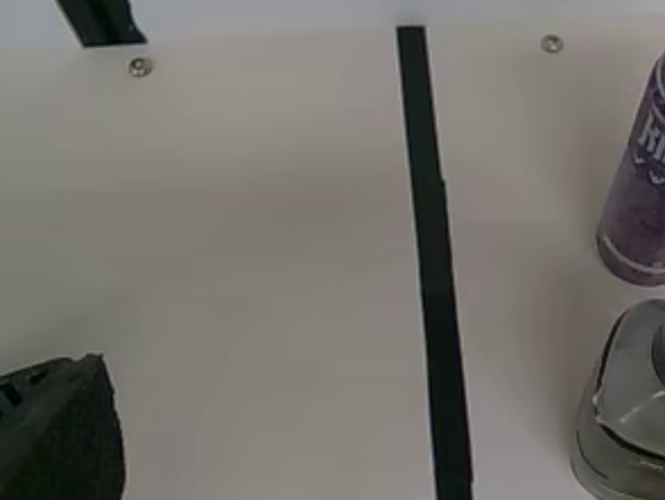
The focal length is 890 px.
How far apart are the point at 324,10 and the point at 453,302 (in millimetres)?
202

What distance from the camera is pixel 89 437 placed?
0.108 m

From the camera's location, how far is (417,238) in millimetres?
508

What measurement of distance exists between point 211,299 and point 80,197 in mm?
103

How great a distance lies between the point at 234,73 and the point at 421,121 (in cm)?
12.0

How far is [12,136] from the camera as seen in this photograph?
567mm

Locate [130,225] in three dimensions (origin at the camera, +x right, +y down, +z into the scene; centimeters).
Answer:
(-11.2, -1.3, 53.2)

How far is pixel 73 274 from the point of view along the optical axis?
522 mm

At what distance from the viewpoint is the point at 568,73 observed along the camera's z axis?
548 mm

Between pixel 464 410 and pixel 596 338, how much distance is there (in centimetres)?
8.3

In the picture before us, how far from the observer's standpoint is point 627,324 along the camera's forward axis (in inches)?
13.52

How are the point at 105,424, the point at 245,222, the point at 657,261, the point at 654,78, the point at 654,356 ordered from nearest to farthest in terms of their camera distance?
1. the point at 105,424
2. the point at 654,356
3. the point at 654,78
4. the point at 657,261
5. the point at 245,222

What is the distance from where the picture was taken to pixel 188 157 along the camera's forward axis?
548mm

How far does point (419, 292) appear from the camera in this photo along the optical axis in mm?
493

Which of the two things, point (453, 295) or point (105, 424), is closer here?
point (105, 424)

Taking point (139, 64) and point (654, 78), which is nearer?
point (654, 78)

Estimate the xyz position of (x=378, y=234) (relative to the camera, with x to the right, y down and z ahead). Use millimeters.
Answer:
(27, -9, 512)

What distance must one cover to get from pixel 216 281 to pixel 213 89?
0.129 m

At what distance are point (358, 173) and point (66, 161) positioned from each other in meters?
0.170

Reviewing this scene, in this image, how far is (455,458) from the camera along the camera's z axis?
0.450 metres

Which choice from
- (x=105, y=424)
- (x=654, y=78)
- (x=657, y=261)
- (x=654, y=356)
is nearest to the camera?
(x=105, y=424)

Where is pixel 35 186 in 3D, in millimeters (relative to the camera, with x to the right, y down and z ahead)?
(-168, -35, 550)

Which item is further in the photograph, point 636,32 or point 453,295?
point 636,32
